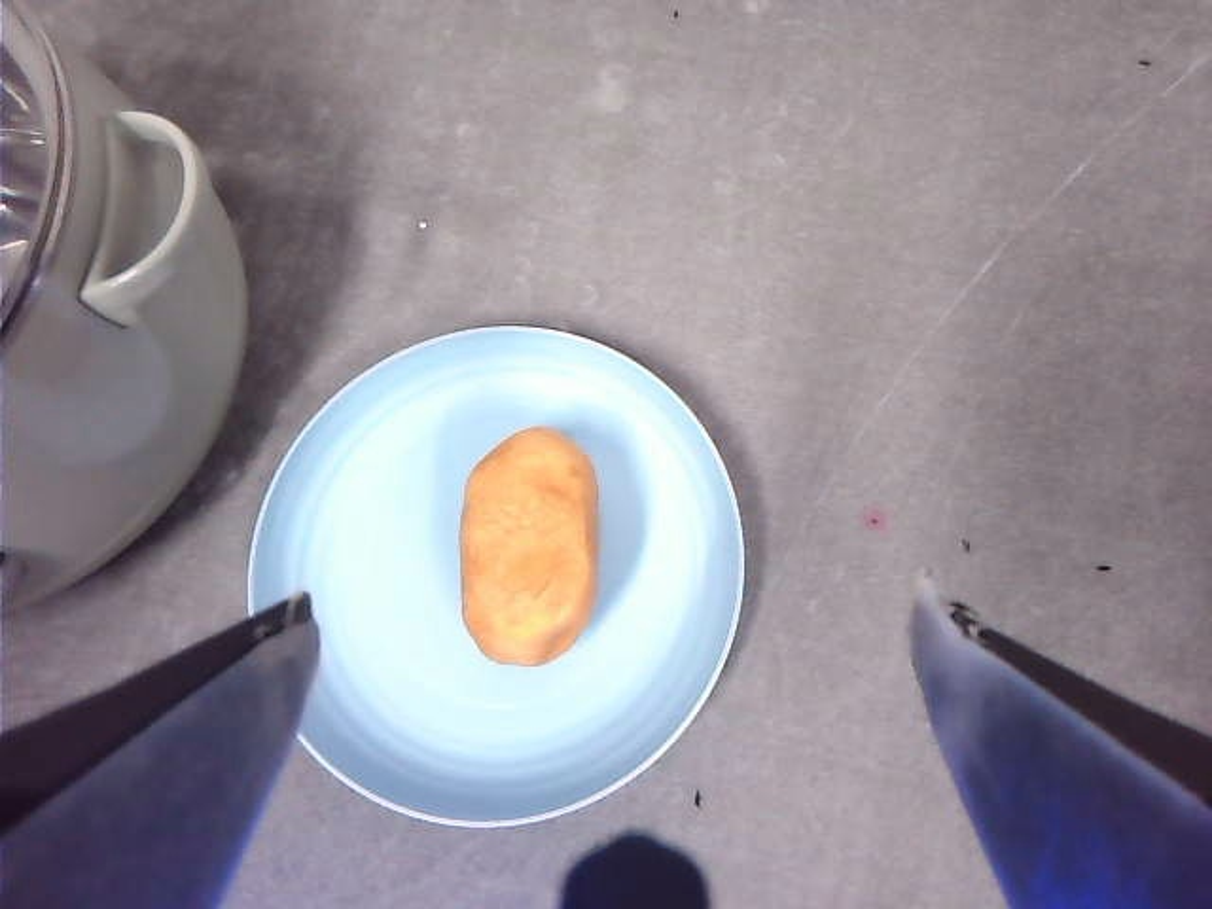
Operator: After a horizontal flip of the picture, which one should I tell a viewer is the leftmost, the potato or the lid?
Robot: the potato
Operator: A person stands opposite the camera, facing it. Is 'reach left from the potato' the right advice for getting the lid?
Robot: no
